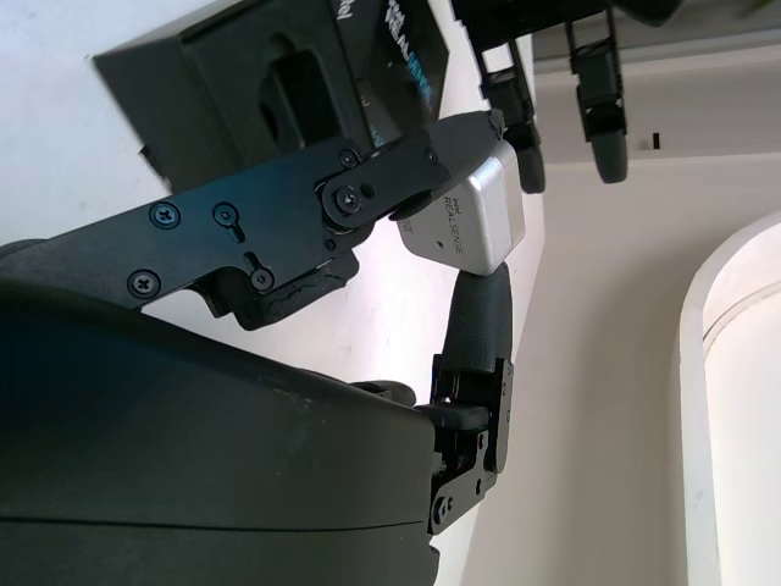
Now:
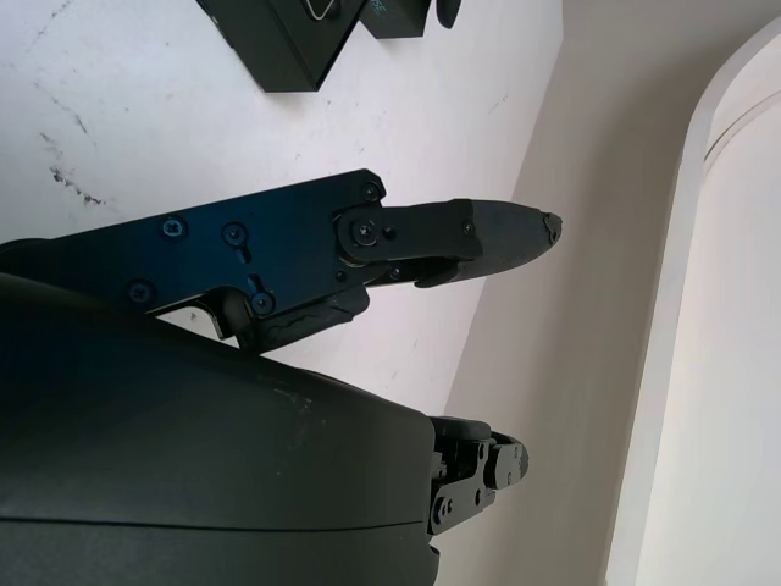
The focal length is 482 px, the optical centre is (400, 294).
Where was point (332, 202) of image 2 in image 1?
on the gripper
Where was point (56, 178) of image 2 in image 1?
out of view
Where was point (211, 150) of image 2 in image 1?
hidden
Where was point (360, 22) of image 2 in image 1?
hidden
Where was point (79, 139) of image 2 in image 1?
out of view
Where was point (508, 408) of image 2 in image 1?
out of view
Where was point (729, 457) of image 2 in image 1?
out of view
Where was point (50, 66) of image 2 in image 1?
out of view
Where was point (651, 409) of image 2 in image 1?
out of view
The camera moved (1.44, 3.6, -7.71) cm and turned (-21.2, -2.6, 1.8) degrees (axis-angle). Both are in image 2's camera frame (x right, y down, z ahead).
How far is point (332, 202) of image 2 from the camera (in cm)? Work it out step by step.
Match in image 1: it moves with the camera, so can't triangulate
Depth by eye ~ 8.8 cm
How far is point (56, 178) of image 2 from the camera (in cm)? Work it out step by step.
Match in image 1: out of view, so can't triangulate
Depth by eye ~ 18.1 cm
